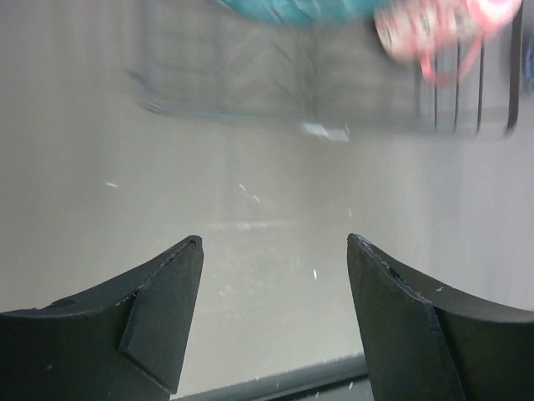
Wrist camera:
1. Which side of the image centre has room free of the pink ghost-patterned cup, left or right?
left
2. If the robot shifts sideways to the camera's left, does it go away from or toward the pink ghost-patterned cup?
away from
